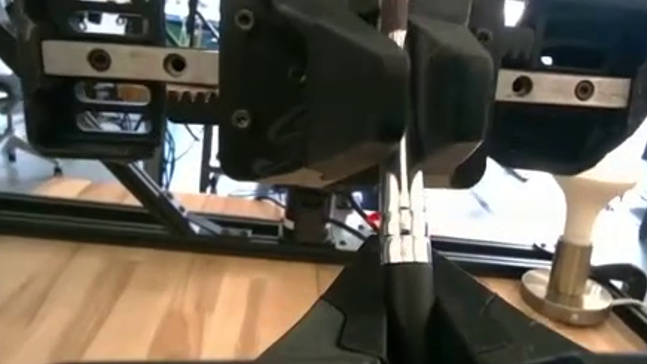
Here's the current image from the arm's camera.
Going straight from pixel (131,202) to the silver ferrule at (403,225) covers 59.9 cm.
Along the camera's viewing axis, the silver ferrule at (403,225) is 8.9 cm out.
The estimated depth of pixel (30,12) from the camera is 13.9 cm.
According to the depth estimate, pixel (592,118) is 15.4 cm from the camera.
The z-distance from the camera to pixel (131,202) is 63.1 cm.
